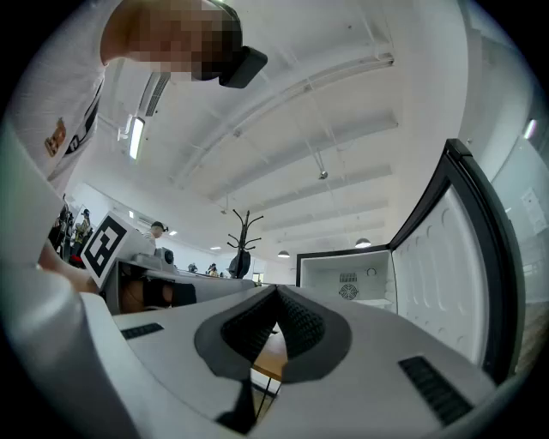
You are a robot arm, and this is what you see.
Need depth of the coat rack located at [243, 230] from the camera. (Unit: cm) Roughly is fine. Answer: 153 cm
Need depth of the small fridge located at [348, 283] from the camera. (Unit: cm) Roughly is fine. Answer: 68 cm
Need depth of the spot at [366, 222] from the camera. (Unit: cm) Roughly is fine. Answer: 505 cm
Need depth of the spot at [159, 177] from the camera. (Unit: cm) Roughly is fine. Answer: 368 cm
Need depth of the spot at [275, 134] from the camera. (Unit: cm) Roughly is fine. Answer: 266 cm
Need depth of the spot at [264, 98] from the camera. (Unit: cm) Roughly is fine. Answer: 194 cm
